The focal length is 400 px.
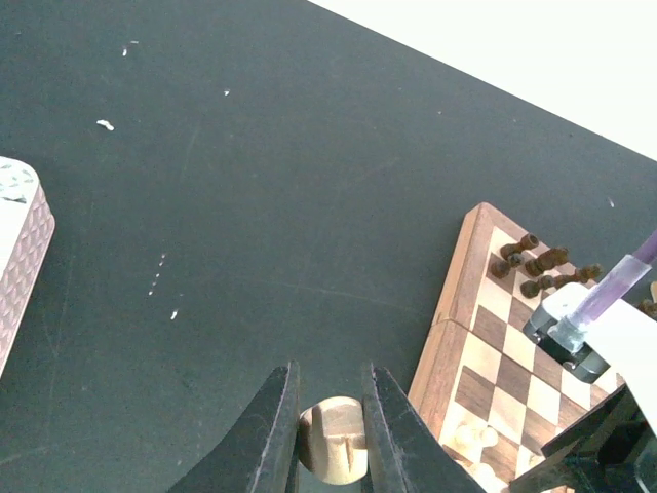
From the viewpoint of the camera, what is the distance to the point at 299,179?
34.4 cm

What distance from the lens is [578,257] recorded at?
457mm

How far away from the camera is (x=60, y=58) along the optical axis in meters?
0.304

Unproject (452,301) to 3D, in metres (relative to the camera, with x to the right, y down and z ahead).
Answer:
(0.098, 0.042, 0.323)

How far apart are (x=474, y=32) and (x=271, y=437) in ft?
1.985

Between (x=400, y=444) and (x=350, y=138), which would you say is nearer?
(x=400, y=444)

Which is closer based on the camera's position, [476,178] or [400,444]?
[400,444]

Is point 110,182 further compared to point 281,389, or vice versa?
point 110,182

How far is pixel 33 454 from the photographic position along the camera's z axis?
0.200 meters

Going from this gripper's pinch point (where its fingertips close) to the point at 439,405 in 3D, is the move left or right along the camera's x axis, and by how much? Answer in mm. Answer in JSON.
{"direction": "right", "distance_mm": 74}

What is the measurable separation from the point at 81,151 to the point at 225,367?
0.590 feet

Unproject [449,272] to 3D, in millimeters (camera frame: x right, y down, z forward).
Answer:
(107, 21, 362)

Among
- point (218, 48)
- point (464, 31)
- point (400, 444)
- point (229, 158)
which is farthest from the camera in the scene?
point (464, 31)

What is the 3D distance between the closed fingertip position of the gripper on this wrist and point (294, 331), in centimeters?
19.0

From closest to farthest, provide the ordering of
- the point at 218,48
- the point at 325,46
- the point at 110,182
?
the point at 110,182, the point at 218,48, the point at 325,46

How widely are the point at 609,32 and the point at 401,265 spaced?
18.16 inches

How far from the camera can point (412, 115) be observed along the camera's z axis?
1.470 feet

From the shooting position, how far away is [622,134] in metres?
0.671

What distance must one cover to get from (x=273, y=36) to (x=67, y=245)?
0.962 ft

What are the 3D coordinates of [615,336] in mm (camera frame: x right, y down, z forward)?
(130, 40, 182)

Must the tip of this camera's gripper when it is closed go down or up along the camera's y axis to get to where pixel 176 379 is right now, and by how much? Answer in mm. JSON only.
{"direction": "down", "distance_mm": 45}

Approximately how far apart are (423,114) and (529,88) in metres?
0.262

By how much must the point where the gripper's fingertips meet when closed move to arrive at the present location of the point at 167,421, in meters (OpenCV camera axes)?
(-0.093, 0.065, 0.133)

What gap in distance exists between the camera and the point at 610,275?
0.179m

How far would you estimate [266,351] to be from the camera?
26.9cm

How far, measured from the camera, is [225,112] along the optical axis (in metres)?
0.344

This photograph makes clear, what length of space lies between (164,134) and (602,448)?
0.335 m
